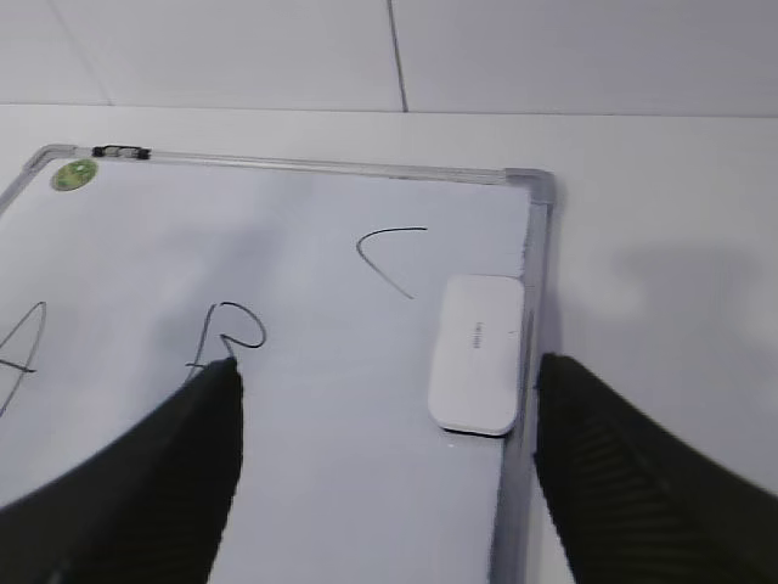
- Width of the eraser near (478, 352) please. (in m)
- To grasp the eraser near (478, 352), the gripper must open about 0.062m.
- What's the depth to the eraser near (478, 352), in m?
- The distance between the lens and the eraser near (478, 352) is 0.431m.
